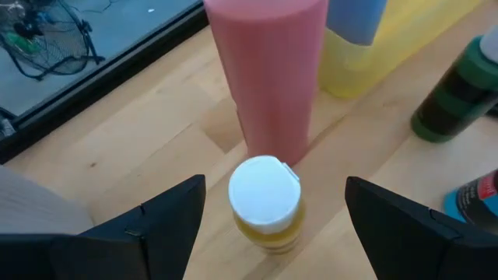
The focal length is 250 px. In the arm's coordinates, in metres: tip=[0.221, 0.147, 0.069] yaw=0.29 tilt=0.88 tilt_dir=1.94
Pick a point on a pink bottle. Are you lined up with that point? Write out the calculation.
Pink bottle: at (268, 70)
Spot straight below the gripper: (274, 186)
Gap right in the image ≈ 0.000 m
Gap up in the image ≈ 0.041 m
Image right, in the arm's axes = (cos(yaw), sin(yaw)) = (cos(0.29), sin(0.29)) = (0.958, 0.286)
Image up, in the arm's axes = (-sin(yaw), cos(yaw)) = (-0.286, 0.958)
Move = gap right · image right + gap up · image up = 0.000 · (0.958, 0.286) + 0.041 · (-0.286, 0.958) = (-0.012, 0.039) m
Target = tip + move = (0.221, 0.147) + (-0.012, 0.039) = (0.209, 0.186) m
Distance to move = √((-0.012)² + 0.039²) = 0.041 m
Lined up (within 0.02 m)? 0.041 ≥ 0.02, so no
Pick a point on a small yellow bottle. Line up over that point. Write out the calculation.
Small yellow bottle: at (264, 204)
Spot straight below the gripper: (274, 186)
Gap right in the image ≈ -0.003 m
Gap up in the image ≈ -0.011 m
Image right, in the arm's axes = (cos(yaw), sin(yaw)) = (cos(0.29), sin(0.29)) = (0.958, 0.286)
Image up, in the arm's axes = (-sin(yaw), cos(yaw)) = (-0.286, 0.958)
Move = gap right · image right + gap up · image up = -0.003 · (0.958, 0.286) + (-0.011) · (-0.286, 0.958) = (0.000, -0.011) m
Target = tip + move = (0.221, 0.147) + (0.000, -0.011) = (0.221, 0.136) m
Distance to move = √(0.000² + (-0.011)²) = 0.011 m
Lined up before the move (within 0.02 m)? 0.011 < 0.02, so yes
